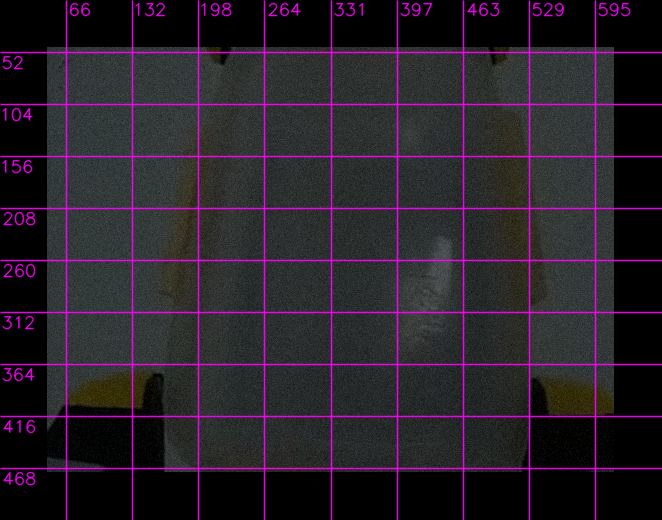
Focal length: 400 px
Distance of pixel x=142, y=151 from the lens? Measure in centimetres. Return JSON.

{"result_cm": 24.0}

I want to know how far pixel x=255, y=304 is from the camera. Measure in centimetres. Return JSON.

{"result_cm": 15.2}

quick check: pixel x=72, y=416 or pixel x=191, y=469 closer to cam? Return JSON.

{"result": "pixel x=72, y=416"}

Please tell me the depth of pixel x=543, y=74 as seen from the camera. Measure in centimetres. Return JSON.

{"result_cm": 19.7}

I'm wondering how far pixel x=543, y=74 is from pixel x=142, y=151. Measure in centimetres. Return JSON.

{"result_cm": 26.2}

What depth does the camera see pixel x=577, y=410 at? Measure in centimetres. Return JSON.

{"result_cm": 8.1}

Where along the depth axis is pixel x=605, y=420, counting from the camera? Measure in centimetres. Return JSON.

{"result_cm": 7.4}

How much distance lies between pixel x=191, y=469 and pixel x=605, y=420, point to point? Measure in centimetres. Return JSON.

{"result_cm": 18.2}

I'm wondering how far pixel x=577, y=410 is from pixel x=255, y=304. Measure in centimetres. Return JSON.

{"result_cm": 11.5}

